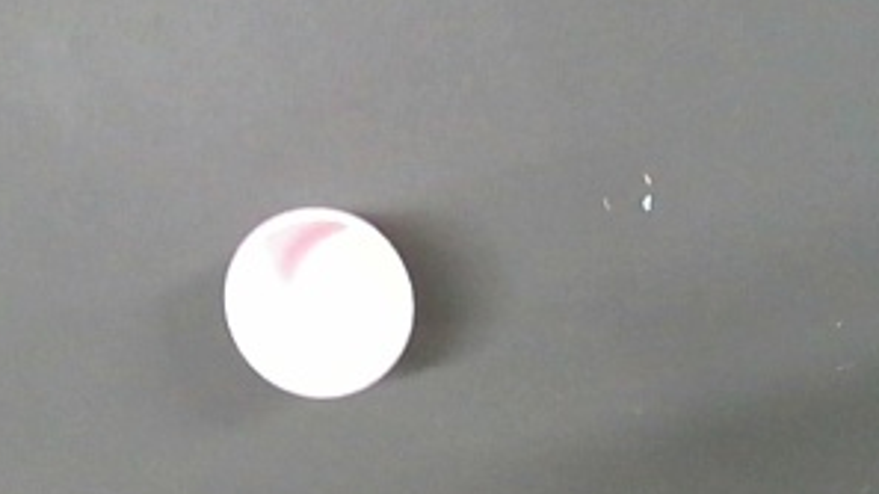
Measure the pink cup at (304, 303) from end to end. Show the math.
Actual size ≈ 7.9 cm
Opposite edges: (223, 303), (415, 303)
Size in the image = 415 − 223 = 192 px
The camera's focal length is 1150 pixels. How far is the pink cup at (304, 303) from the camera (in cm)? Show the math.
Distance = focal length × actual size ÷ size in the image = 1150 × 7.9 ÷ 192 = 47.3 cm
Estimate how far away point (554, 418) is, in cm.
56.4
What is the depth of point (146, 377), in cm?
55.9
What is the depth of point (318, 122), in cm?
53.0
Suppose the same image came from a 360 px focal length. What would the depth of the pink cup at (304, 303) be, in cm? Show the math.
Distance = focal length × actual size ÷ size in the image = 360 × 7.9 ÷ 192 = 14.8 cm
